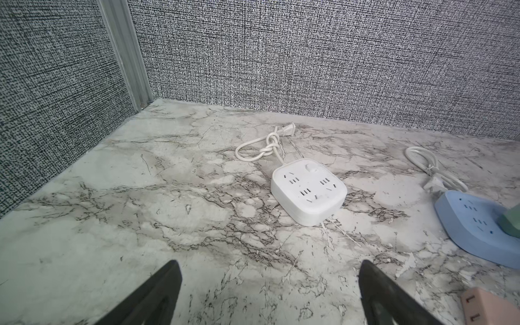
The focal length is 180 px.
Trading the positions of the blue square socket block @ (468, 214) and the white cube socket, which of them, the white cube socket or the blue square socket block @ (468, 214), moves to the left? the blue square socket block
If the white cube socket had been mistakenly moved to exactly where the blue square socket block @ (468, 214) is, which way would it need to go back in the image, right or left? left
